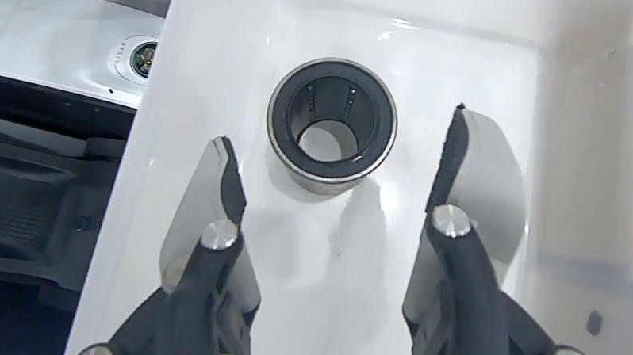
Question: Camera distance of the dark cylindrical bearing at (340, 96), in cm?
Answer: 17.0

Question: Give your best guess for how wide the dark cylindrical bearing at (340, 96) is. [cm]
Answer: 5.1

